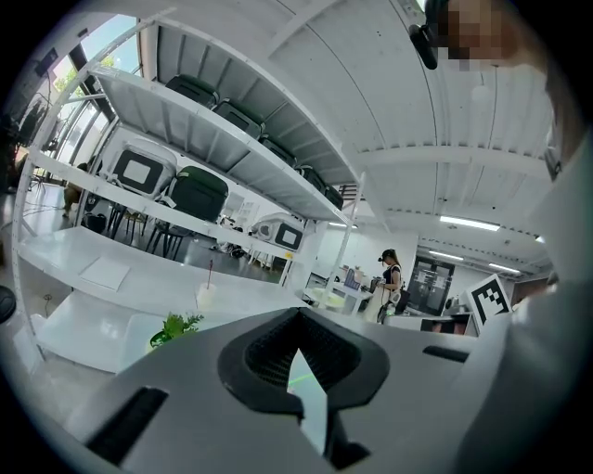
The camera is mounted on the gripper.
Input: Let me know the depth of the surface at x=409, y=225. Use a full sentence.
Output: Looking through the camera, the surface at x=409, y=225 is about 343 centimetres away.
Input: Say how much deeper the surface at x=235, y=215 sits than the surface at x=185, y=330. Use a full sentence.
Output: In this image, the surface at x=235, y=215 is behind the surface at x=185, y=330 by roughly 495 centimetres.
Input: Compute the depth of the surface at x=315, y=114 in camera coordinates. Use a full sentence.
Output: The camera sees the surface at x=315, y=114 at a depth of 134 centimetres.
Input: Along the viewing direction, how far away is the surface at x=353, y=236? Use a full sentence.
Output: The surface at x=353, y=236 lies at roughly 476 centimetres from the camera.
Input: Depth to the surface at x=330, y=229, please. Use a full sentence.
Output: The range from the camera to the surface at x=330, y=229 is 514 centimetres.
